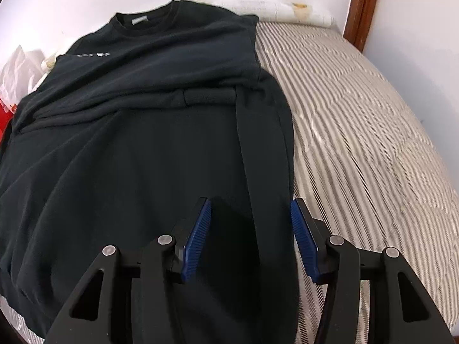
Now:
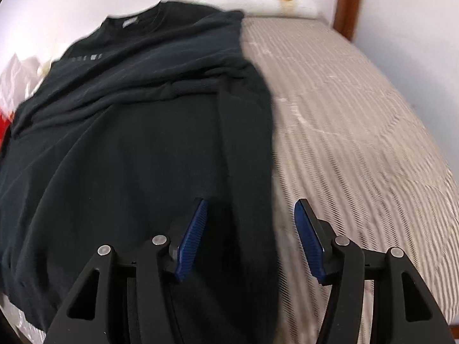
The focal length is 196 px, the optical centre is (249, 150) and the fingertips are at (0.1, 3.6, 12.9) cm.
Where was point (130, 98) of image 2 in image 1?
[140, 104]
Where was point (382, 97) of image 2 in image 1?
[394, 115]
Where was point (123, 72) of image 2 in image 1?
[132, 75]
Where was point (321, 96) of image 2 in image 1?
[337, 113]
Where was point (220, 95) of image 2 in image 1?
[236, 107]
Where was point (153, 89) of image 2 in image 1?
[165, 96]
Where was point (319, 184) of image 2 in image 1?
[334, 204]
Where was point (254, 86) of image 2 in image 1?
[271, 100]
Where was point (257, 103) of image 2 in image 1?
[274, 118]
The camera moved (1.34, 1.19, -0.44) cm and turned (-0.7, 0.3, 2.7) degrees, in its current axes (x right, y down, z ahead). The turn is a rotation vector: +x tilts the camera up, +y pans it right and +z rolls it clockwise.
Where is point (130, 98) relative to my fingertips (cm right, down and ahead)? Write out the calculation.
In image 1: (140, 104)
Lens distortion: too large to triangulate
Depth ≈ 18.0 cm
Right of the camera ≈ -12.9 cm
Down from the camera ≈ -5.7 cm
From the fingertips = (right, down, depth) - fingertips = (-12.9, -5.7, 18.0) - (0.1, 3.6, 12.9) = (-13.0, -9.3, 5.1) cm
Between the fingers? no
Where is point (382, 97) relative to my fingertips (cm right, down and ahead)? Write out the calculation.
In image 1: (394, 115)
Lens distortion: too large to triangulate
Depth ≈ 21.0 cm
Right of the camera ≈ 17.7 cm
Down from the camera ≈ -7.1 cm
From the fingertips = (right, down, depth) - fingertips = (17.7, -7.1, 21.0) - (0.1, 3.6, 12.9) = (17.6, -10.7, 8.1) cm
Between the fingers? no
